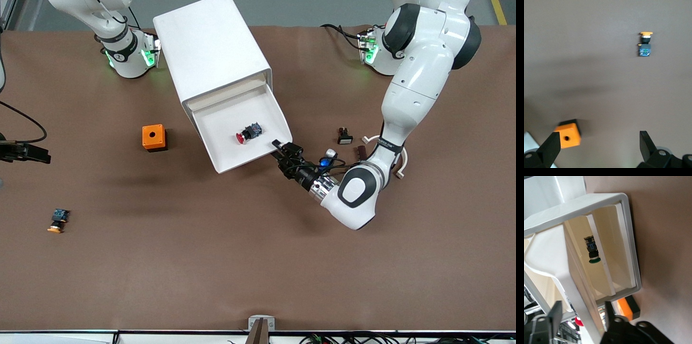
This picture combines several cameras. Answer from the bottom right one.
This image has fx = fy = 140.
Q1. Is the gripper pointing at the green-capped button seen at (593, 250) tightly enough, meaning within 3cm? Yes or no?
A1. no

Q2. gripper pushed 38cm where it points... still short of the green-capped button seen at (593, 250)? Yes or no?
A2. no

